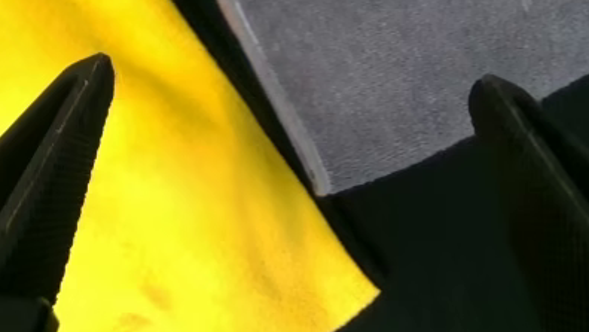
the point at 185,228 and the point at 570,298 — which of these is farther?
the point at 185,228

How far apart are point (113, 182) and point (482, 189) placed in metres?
0.169

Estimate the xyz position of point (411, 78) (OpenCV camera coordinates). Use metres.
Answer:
(0.049, -0.037, 0.206)

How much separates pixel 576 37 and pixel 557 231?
151 mm

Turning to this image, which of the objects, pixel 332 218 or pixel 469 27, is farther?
pixel 332 218

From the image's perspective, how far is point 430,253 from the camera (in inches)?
9.15

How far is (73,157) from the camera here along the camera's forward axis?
0.093 metres

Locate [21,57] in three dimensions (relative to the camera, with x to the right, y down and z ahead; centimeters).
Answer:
(-12.3, -4.9, 20.2)

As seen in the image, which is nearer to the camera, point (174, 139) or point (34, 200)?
point (34, 200)

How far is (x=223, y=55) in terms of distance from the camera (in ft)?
0.709

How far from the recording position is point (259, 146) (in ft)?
0.725

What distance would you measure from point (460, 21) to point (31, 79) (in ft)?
0.617

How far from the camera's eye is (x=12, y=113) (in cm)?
20.5

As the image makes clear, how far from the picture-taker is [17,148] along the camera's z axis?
0.084 m

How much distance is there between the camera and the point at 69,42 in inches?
8.05

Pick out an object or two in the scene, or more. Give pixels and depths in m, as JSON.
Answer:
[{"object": "yellow towel", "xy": [3, 37], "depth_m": 0.201}]

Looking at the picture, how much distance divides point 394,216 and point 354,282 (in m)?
0.036

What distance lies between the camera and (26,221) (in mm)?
74
